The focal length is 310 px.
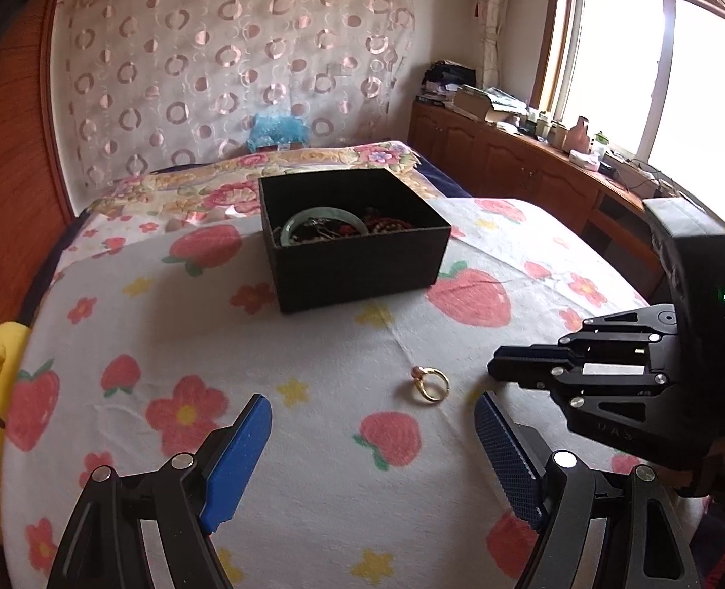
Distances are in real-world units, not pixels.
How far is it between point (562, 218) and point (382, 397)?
4.566ft

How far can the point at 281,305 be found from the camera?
20.7cm

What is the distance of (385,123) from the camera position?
195.7 centimetres

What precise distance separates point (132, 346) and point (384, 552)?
0.21 metres

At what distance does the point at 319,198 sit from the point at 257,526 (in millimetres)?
265

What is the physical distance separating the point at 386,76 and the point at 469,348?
2.12 meters

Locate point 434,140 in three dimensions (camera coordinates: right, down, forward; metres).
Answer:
(0.465, -1.029, 1.855)

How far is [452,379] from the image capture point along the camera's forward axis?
0.603 feet

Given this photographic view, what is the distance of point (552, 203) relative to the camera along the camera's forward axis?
1.20 m

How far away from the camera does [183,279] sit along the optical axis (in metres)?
0.23

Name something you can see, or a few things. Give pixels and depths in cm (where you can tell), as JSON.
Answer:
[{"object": "black open box", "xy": [354, 239], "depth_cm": 19.2}, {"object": "green bangle", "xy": [324, 219]}, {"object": "pink pearl", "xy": [429, 384], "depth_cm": 18.0}, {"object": "strawberry-print cloth", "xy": [324, 503], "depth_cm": 12.3}, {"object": "patterned curtain", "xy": [223, 82], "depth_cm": 140.0}]

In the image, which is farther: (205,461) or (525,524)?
(525,524)

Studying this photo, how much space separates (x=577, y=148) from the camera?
115.9cm

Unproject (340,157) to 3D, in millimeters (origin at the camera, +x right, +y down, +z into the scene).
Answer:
(-99, -590, 1252)

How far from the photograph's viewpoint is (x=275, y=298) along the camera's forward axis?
0.736 feet

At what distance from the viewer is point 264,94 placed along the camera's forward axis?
157.9 centimetres

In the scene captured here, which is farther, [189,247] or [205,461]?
[189,247]

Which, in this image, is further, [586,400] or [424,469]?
[424,469]
